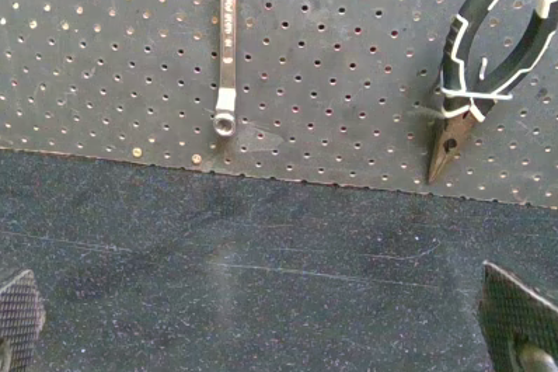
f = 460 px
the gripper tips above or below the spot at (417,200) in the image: Below.
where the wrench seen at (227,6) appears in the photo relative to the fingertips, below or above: Above.
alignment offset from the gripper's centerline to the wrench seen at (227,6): 3.1 centimetres to the left and 0.7 centimetres up.
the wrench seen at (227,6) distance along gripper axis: 25.2 centimetres.
